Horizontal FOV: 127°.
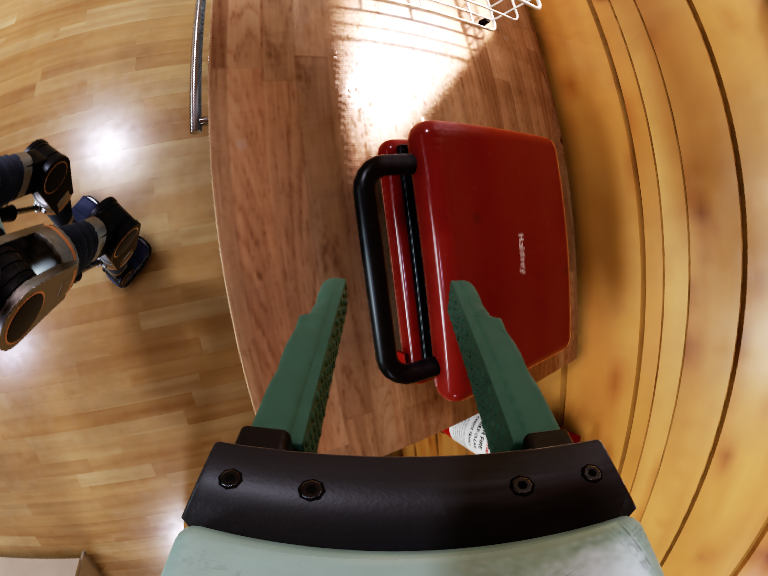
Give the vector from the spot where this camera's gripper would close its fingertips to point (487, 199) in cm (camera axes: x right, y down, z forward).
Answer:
(10.0, -9.4, 16.9)

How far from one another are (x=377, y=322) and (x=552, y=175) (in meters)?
0.290

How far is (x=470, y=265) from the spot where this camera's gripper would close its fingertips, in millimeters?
184

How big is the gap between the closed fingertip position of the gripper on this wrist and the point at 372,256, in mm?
147

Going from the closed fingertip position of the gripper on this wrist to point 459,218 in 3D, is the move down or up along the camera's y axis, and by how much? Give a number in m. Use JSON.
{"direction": "up", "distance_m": 0.070}

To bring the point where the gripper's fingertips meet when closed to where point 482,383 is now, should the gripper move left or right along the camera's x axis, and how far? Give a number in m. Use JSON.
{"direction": "right", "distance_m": 0.024}

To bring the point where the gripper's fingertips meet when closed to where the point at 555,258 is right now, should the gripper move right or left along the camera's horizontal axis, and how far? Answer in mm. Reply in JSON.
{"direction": "right", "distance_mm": 209}

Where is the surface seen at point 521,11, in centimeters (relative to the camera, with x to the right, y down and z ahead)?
(29.1, -58.4, 52.6)

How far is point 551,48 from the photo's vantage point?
0.532 meters

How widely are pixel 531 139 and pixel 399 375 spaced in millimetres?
317

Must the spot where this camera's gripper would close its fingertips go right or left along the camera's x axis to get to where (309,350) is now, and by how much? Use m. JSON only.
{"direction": "left", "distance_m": 0.031}

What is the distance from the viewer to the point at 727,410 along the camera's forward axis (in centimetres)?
34.9

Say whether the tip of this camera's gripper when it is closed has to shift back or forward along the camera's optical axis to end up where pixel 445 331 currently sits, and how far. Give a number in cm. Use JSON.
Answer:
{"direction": "forward", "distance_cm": 16.7}

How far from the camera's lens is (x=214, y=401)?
1.157 m

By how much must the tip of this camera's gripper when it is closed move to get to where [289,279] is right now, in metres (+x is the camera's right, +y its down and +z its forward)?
(-0.111, -0.013, 0.203)

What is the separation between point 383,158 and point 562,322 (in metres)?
0.310

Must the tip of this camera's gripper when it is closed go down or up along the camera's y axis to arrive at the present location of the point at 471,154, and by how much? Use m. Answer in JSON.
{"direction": "up", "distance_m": 0.138}

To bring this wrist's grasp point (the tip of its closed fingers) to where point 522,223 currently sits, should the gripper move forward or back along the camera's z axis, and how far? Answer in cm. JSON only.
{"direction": "forward", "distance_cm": 19.7}

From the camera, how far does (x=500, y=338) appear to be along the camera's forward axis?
11.5cm

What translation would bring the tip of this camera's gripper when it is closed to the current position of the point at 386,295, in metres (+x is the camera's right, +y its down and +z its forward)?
(-0.005, 0.004, 0.152)
